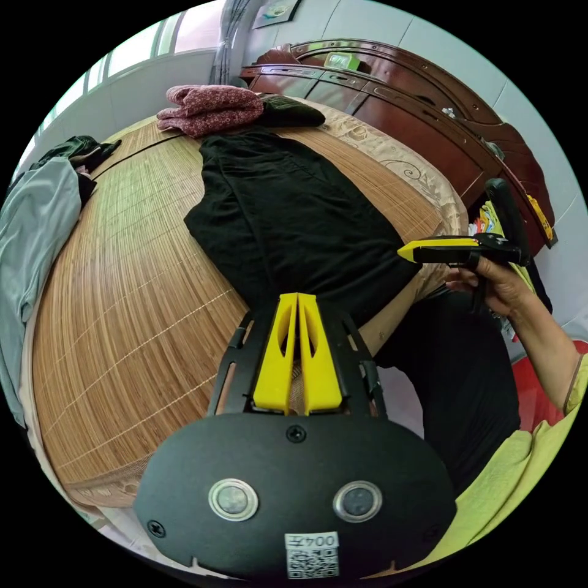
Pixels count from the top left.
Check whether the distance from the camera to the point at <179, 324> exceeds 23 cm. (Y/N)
N

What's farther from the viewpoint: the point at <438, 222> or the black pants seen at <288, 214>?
the point at <438, 222>

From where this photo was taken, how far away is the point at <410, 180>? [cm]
47.5 cm

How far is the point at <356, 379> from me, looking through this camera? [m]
0.068 m

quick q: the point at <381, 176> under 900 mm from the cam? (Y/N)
Y

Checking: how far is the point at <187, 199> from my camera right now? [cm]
25.9 cm

